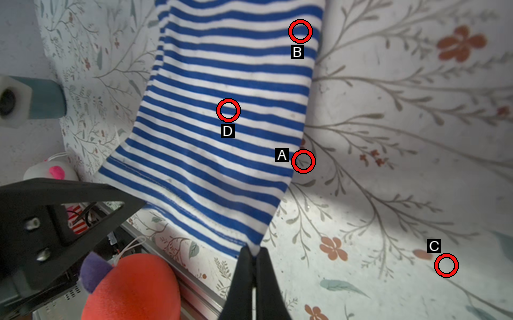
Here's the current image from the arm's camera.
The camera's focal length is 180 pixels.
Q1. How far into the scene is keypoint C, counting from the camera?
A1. 9.6cm

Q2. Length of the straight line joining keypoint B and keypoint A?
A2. 7.6cm

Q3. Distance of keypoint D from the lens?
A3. 13.1cm

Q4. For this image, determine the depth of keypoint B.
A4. 10.6cm

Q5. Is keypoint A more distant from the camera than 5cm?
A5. yes

